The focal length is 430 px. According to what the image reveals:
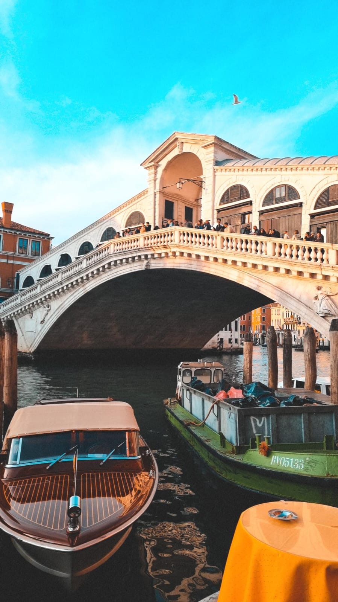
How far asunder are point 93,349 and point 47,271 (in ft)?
29.7

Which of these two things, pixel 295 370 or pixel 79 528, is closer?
pixel 79 528

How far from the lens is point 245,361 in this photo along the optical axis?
13.0 meters

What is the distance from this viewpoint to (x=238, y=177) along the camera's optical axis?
19062mm

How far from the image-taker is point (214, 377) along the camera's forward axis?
35.0 ft

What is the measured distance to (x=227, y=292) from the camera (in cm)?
2309

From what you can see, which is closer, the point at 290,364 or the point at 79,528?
the point at 79,528

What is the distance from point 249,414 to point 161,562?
236cm

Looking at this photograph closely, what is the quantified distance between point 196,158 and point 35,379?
14.1m

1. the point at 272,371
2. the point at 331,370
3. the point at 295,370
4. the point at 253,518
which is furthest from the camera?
the point at 295,370

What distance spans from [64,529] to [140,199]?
22555 mm

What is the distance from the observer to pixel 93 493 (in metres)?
4.18

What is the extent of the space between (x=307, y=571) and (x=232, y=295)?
2270cm

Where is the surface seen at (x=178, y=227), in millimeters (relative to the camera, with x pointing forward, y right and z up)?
(16734, 366, 2843)

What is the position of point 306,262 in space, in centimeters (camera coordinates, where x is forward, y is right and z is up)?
(1183, 378, 107)

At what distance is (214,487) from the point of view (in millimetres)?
6414

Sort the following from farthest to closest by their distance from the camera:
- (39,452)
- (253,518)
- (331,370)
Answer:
(331,370) → (39,452) → (253,518)

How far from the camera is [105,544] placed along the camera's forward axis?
365 cm

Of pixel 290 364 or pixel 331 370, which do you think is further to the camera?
pixel 290 364

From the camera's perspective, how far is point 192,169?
24.0m

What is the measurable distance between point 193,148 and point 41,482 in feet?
63.6

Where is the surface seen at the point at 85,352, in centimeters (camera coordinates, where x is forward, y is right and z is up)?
(2688, -523, -322)

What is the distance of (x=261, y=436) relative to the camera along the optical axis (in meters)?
6.12
